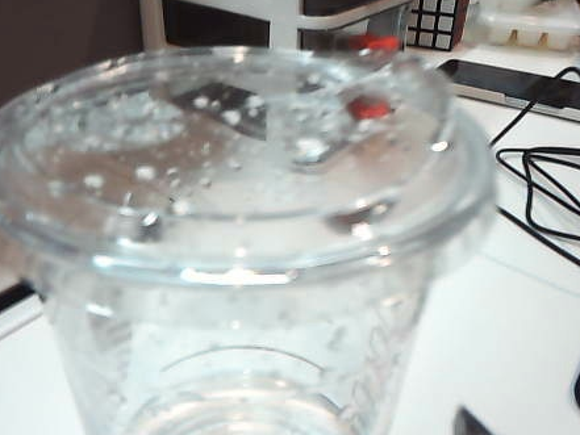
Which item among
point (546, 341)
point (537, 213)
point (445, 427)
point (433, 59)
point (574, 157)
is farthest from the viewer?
point (433, 59)

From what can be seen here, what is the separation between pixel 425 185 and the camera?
38.7cm

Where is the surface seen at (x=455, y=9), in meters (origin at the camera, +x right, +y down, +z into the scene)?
(0.175, -0.220, 0.631)

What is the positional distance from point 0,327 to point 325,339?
145mm

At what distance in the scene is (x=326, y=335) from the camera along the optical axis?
0.890 feet

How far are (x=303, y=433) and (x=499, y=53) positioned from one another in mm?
542

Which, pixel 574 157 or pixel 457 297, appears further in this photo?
pixel 574 157

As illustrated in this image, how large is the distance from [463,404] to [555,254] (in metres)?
0.132

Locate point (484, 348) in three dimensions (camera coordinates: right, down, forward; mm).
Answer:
(86, 58, 269)

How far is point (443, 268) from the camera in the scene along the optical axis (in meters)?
0.316

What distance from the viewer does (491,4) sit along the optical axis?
663mm

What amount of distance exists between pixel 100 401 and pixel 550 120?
1.370ft

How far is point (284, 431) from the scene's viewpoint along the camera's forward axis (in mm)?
227

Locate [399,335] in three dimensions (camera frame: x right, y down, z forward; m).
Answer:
(0.049, 0.054, 0.274)

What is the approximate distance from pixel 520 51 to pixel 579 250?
0.386 meters

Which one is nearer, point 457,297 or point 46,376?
point 46,376

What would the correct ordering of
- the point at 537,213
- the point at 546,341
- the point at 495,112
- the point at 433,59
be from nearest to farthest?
the point at 546,341, the point at 537,213, the point at 495,112, the point at 433,59

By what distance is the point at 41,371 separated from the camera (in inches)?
9.69

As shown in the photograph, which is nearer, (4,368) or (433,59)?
(4,368)

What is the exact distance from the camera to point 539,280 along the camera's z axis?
0.314 meters

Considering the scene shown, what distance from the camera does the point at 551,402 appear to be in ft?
0.806

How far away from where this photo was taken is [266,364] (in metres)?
0.255

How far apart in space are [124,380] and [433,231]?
190mm
